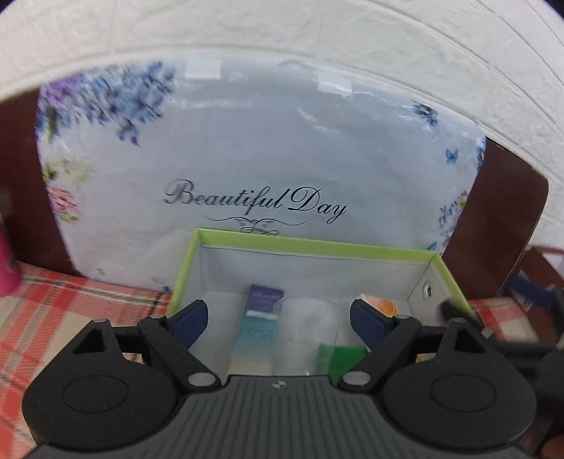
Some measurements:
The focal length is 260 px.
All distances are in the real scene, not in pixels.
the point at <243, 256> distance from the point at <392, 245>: 6.5 inches
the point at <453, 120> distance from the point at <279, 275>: 10.0 inches
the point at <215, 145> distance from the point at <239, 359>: 7.7 inches
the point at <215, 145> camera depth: 8.2 inches
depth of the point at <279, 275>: 11.3 inches
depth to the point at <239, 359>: 9.0 inches
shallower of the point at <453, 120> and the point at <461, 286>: The point at <453, 120>
